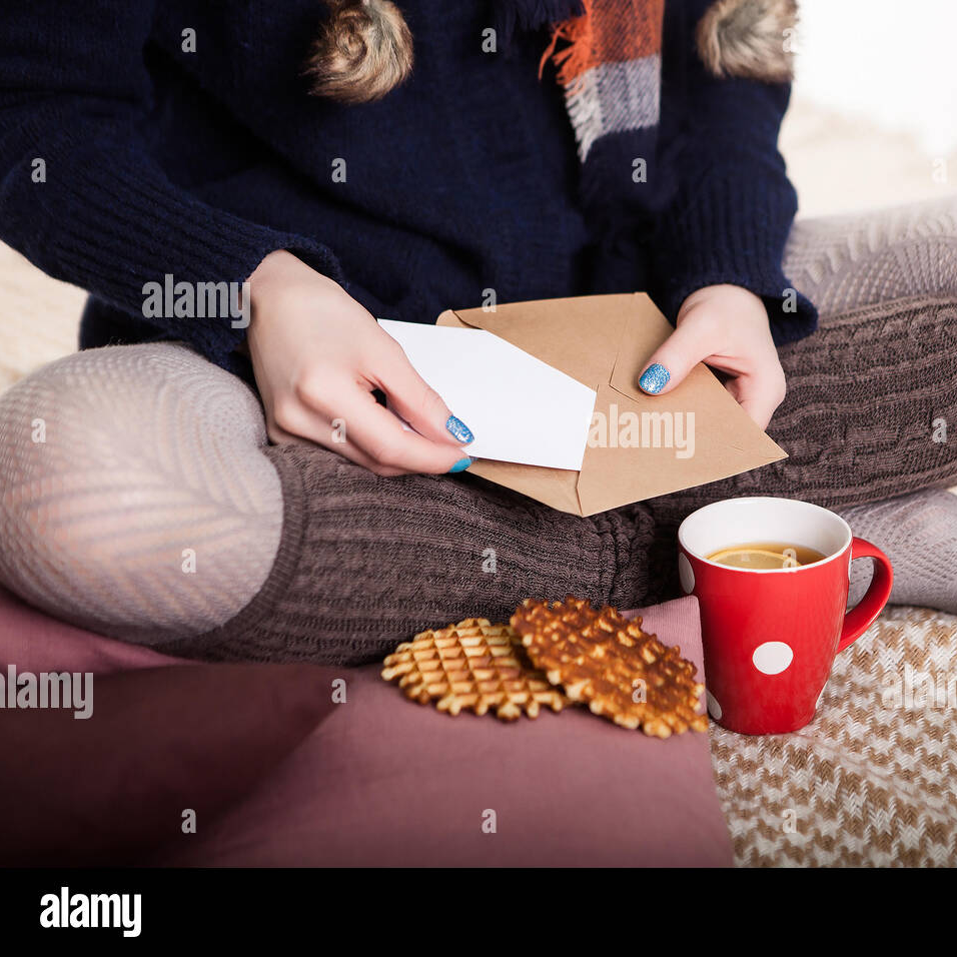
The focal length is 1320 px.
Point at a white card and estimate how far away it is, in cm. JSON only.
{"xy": [502, 394], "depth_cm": 66.2}
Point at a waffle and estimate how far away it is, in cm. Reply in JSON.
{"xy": [611, 664], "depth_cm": 61.0}
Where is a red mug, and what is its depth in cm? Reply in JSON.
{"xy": [774, 610], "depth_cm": 63.3}
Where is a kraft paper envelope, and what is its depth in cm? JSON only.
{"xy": [623, 410], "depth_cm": 66.9}
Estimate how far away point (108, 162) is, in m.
0.652
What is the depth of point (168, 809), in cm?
56.0
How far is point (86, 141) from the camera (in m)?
0.653
